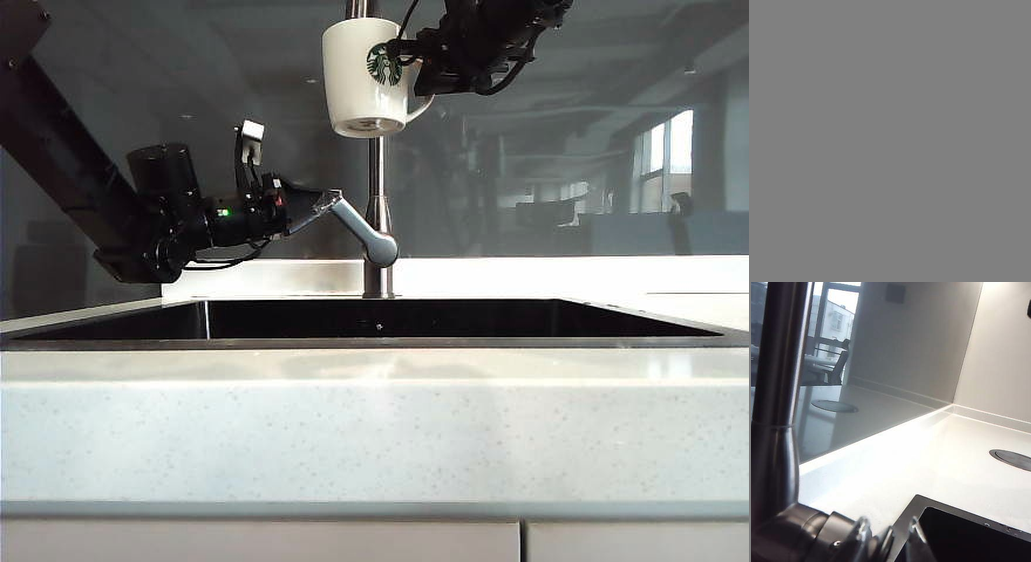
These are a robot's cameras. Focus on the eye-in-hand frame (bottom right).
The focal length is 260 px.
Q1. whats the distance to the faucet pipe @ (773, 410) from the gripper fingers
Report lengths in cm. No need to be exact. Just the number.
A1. 11

